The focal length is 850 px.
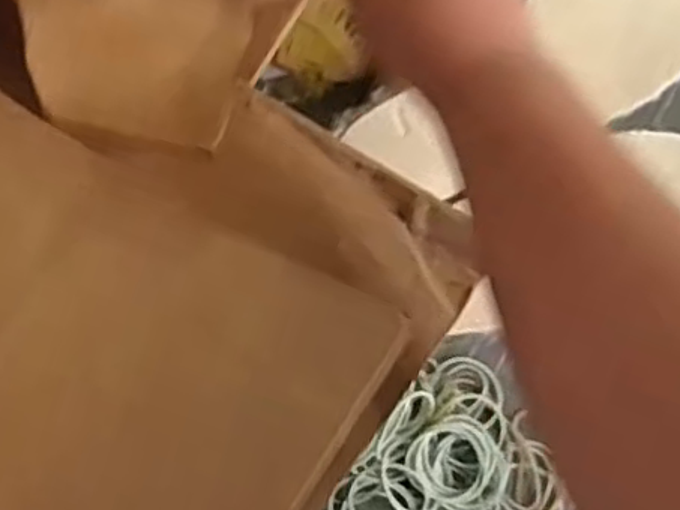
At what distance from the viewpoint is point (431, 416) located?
488mm

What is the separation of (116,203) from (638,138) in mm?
322

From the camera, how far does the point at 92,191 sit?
0.35 metres

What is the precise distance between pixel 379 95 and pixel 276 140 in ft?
0.38

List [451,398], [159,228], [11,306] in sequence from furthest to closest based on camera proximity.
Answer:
1. [451,398]
2. [159,228]
3. [11,306]

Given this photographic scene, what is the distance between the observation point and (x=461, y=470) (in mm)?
485

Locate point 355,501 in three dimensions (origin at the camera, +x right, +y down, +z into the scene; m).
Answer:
(0.006, 0.133, 0.471)

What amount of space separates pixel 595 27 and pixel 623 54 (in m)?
0.02

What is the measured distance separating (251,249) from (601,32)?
0.30 metres

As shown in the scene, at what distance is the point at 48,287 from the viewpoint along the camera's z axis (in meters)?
0.32

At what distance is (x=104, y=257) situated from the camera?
1.083 ft

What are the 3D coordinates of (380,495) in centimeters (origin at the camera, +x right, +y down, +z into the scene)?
(2.0, 13.0, 47.4)

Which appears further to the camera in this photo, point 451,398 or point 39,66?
point 451,398

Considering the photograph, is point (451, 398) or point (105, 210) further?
point (451, 398)

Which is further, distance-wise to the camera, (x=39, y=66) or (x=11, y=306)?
(x=39, y=66)

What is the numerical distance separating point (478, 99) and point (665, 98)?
0.26m

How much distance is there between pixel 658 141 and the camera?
52.9 cm

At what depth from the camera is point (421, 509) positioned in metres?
0.48

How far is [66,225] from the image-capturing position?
1.097 feet

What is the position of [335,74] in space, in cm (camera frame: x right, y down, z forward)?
(-0.4, -11.7, 55.5)

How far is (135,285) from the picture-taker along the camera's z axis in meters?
0.33

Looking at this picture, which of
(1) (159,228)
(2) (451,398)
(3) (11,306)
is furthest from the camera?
(2) (451,398)

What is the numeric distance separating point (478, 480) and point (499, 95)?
23.6 cm
